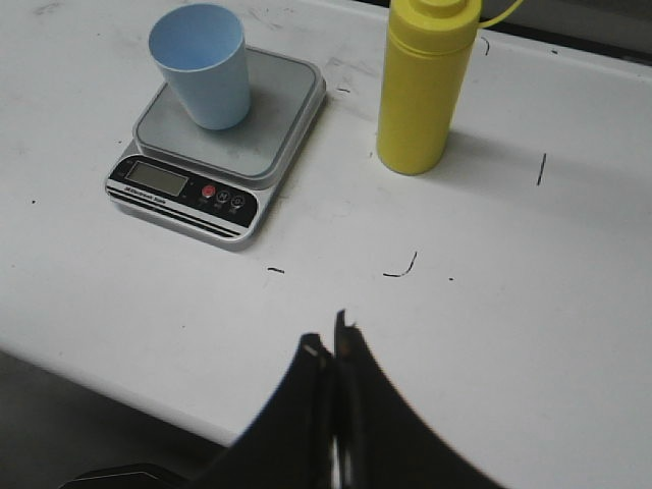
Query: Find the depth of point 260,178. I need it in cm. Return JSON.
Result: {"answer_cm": 43.3}
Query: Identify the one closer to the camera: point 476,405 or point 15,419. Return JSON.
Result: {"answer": "point 476,405"}
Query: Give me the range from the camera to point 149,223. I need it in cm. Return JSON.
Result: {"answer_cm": 45.6}
